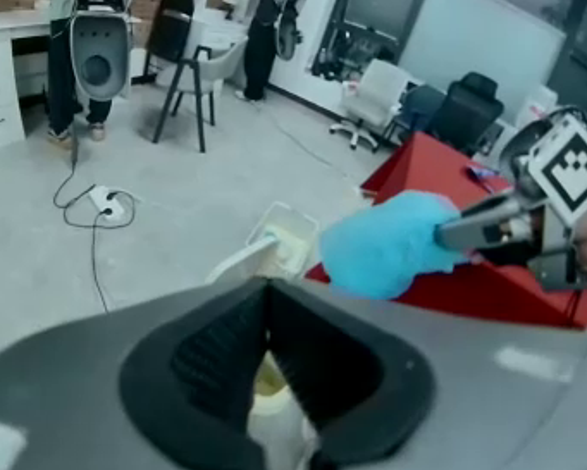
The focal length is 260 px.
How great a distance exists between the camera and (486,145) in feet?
8.275

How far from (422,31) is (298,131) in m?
1.865

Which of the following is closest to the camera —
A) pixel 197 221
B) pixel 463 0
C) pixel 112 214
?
pixel 112 214

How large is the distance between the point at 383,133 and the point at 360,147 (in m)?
0.299

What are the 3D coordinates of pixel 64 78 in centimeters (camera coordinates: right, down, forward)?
(-119.1, -72.0, 85.8)

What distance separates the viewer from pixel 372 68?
7.565 ft

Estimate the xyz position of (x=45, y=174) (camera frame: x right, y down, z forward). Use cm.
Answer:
(-131.6, -22.0, 100.9)

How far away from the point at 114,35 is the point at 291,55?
1.743 meters

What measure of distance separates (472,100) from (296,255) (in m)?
1.963

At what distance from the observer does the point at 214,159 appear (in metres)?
1.631

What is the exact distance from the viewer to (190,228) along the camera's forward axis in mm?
1226

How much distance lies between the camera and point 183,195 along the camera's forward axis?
4.362 ft

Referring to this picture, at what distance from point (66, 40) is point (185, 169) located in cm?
99.2

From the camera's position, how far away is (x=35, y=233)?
0.844 meters

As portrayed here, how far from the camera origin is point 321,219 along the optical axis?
1616 mm

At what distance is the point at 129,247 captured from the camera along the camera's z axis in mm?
1032

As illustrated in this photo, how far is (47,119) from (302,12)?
9.127ft

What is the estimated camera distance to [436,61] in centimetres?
228.3

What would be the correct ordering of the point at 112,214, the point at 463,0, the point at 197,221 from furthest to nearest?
the point at 463,0 > the point at 197,221 > the point at 112,214

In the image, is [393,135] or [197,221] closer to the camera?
[197,221]

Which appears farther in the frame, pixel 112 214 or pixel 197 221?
pixel 197 221

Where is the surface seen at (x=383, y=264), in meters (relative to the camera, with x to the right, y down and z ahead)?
(0.102, 0.036, 0.306)

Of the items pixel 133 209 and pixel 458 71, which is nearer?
pixel 133 209
